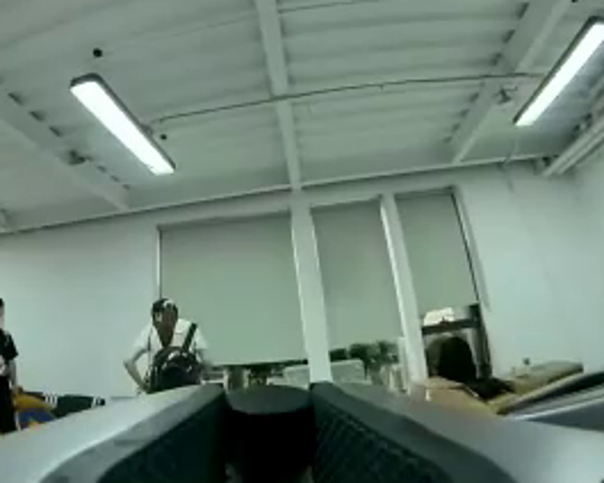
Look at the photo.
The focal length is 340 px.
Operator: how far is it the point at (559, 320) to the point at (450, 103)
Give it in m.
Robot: Straight line: 2.458 m.
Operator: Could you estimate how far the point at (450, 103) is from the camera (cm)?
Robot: I'd estimate 271.7 cm.
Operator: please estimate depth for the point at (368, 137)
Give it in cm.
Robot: About 314.2 cm from the camera.
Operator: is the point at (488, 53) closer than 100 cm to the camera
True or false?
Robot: false
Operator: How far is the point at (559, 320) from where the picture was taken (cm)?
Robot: That's 316.6 cm.
